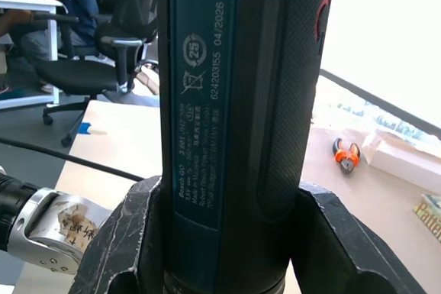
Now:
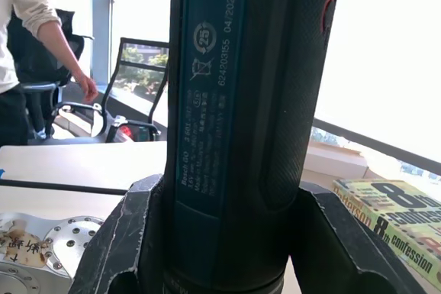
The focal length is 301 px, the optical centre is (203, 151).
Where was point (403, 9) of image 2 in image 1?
out of view
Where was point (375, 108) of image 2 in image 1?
out of view
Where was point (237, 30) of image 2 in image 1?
on the gripper
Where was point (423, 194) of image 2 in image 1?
out of view
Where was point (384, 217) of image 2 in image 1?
out of view
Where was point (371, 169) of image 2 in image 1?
out of view
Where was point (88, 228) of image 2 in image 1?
hidden
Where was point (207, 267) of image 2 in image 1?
on the gripper
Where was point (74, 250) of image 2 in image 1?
hidden
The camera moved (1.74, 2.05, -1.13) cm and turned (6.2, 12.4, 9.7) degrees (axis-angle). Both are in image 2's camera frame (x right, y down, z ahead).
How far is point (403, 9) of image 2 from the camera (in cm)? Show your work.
Match in image 1: out of view, so can't triangulate
Depth ≈ 82.9 cm
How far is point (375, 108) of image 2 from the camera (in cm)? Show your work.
Match in image 1: out of view, so can't triangulate
Depth ≈ 89.3 cm
